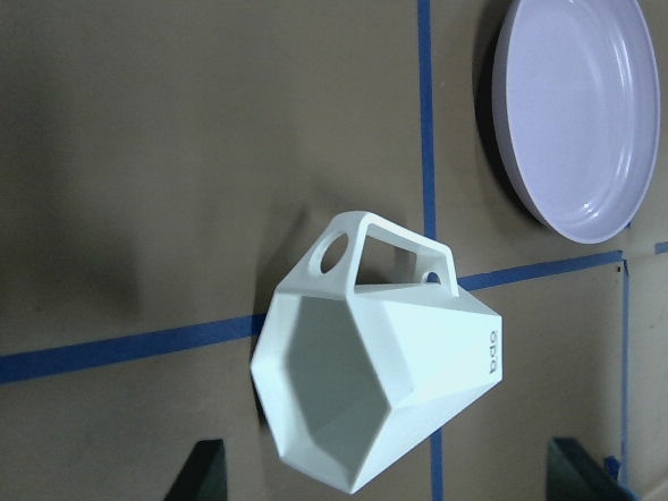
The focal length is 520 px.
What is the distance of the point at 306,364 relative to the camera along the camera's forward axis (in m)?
0.21

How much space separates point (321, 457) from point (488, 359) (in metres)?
0.10

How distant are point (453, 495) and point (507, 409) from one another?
70 mm

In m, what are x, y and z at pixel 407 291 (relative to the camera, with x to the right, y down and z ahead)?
(0.033, 0.018, 0.233)

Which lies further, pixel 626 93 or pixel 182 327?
pixel 626 93

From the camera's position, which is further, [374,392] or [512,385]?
[512,385]

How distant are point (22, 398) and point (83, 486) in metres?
0.04

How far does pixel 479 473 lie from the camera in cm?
34.5

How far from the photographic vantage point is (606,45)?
0.40 m

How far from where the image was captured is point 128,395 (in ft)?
0.70

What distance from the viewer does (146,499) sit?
22.0 centimetres

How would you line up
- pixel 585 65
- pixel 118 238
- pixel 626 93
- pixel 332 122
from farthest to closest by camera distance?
1. pixel 626 93
2. pixel 585 65
3. pixel 332 122
4. pixel 118 238

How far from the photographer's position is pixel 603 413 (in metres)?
0.44

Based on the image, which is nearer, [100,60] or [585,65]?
[100,60]

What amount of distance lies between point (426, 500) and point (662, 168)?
377 millimetres

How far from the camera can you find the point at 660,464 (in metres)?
0.51

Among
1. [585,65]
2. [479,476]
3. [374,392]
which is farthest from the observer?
[585,65]

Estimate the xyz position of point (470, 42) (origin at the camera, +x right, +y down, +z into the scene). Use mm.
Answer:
(84, -128, 321)

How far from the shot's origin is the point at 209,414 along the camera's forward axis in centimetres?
23.5

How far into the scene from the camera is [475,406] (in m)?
0.34

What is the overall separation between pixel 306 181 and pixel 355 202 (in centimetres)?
3.1

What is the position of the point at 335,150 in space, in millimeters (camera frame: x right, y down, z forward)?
(1, -51, 268)

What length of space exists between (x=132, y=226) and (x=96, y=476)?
0.10m
